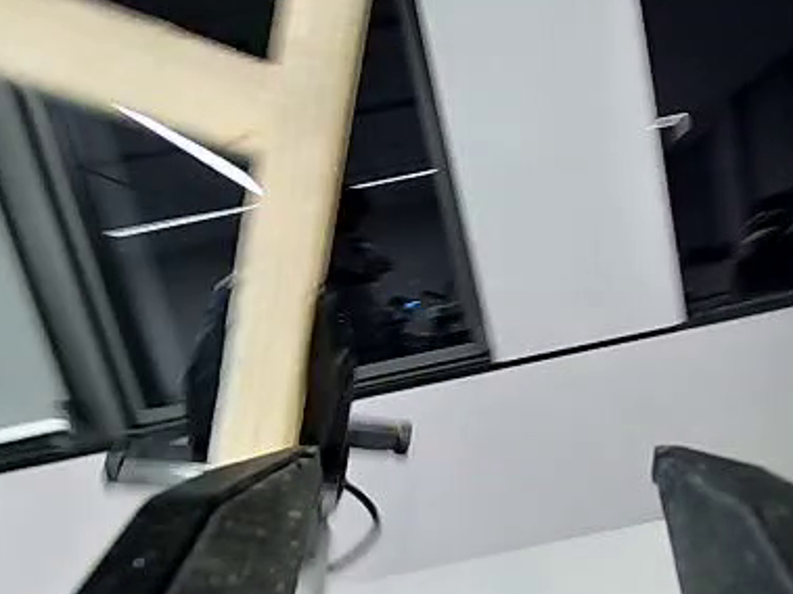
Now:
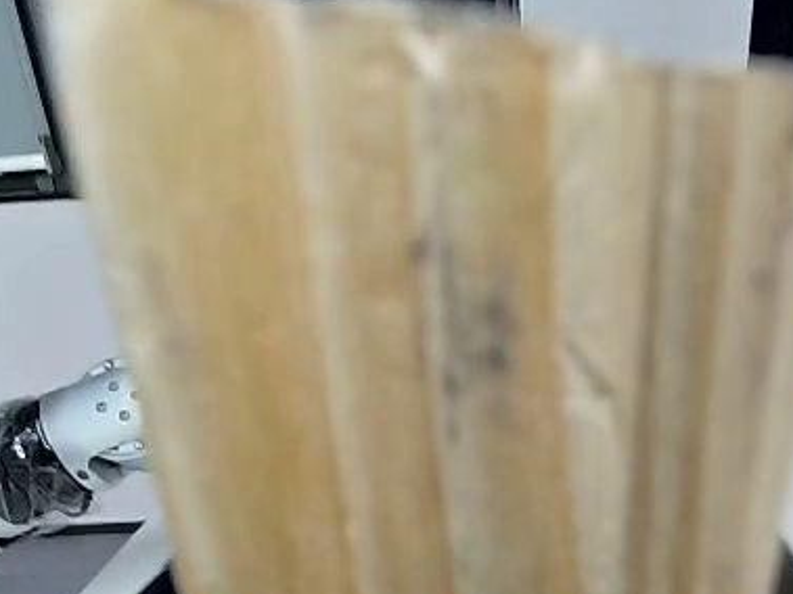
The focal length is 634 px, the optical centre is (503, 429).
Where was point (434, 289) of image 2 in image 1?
out of view
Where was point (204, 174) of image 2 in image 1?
out of view
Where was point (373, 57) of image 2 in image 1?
out of view
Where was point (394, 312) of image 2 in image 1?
out of view
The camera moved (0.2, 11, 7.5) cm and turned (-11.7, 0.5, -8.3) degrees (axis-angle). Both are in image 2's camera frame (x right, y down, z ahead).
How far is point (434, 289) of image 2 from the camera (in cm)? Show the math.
In image 1: out of view, so can't triangulate
Estimated depth ≈ 5.3 cm
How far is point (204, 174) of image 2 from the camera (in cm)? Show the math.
In image 1: out of view, so can't triangulate
Estimated depth ≈ 4.9 cm
